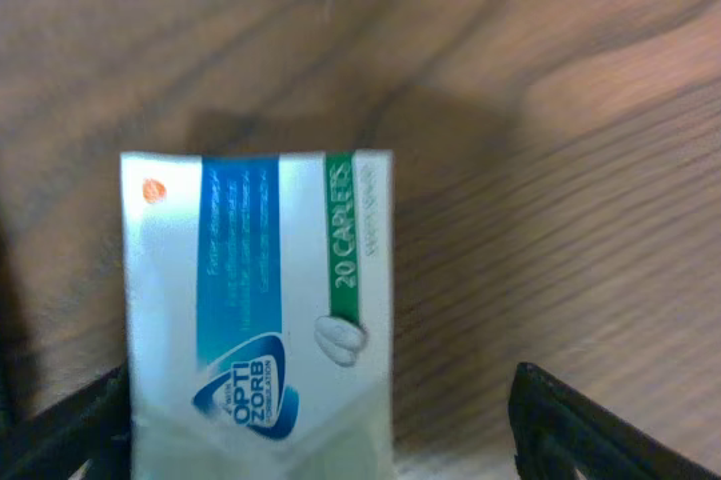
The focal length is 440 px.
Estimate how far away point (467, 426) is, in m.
0.106
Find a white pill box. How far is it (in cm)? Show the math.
Position in the image: (259, 232)
Edge pixels: (129, 316), (391, 315)
Apparent size = sqrt((391 - 129)**2 + (316 - 315)**2) = 262 px
Actual size ~ 4.6 cm
Distance = focal length * actual size / apparent size = 440 * 4.6 / 262 = 7.7 cm
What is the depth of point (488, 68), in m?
0.114
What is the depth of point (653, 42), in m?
0.117
